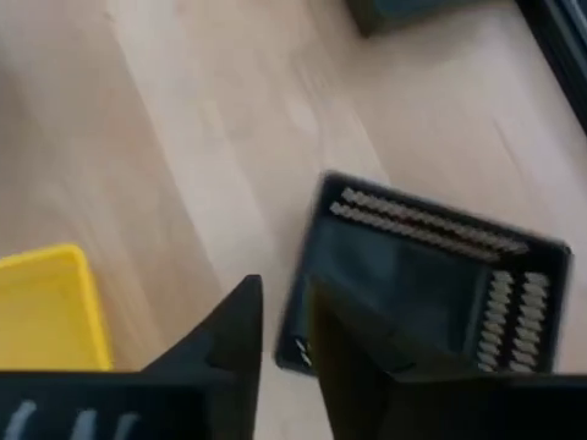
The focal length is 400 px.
**Hey, is the yellow basket @ (5, 313) more than 0.1 m away from the gripper's fingertips if you measure in a straight line?
1) No
2) Yes**
2

**For the black basket @ (456, 274) to end up at the yellow basket @ (5, 313), does it shift right or left?
1) right
2) left**
2

**Would moving the gripper ahead by 0.06 m leave its fingertips short of the black basket @ (456, 274)?
1) No
2) Yes**
2

